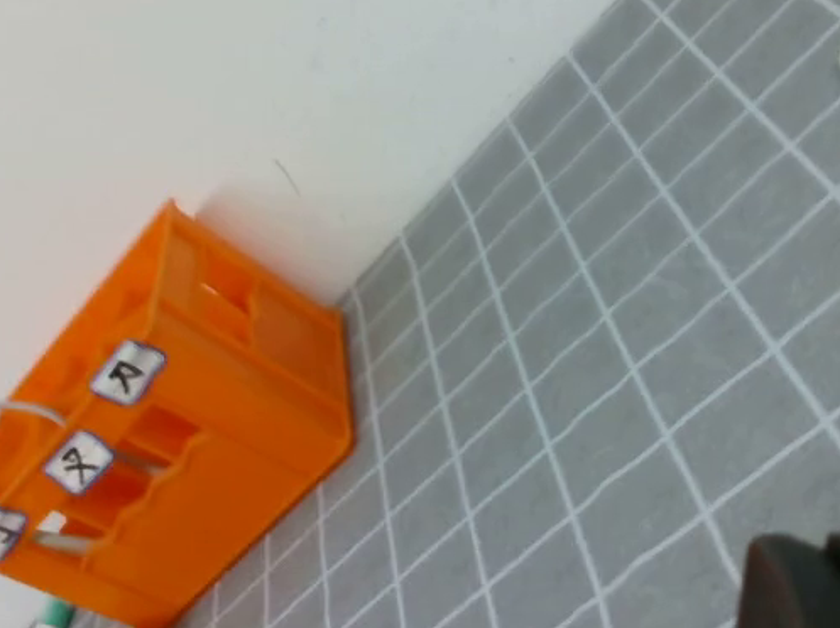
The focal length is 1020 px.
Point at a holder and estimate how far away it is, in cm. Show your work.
Position in the image: (174, 434)
Opposite edges: (34, 586), (293, 287)
Size in pixels = sqrt((293 - 34)^2 + (586 - 287)^2) = 396 px
Actual size: about 21.7 cm
Depth = focal length * actual size / size in pixels = 1020 * 21.7 / 396 = 55.9 cm
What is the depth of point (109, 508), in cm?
54.5
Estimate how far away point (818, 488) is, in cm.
31.5
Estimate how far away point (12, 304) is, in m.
0.631
